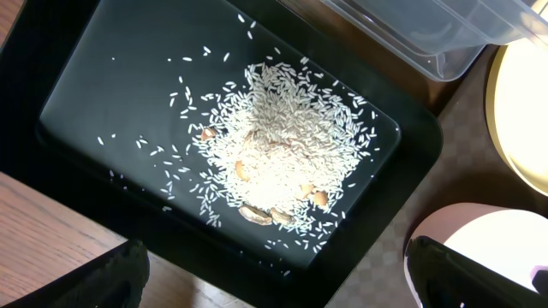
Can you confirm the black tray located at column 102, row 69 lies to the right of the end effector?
no
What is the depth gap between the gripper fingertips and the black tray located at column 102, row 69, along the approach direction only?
14.0 cm
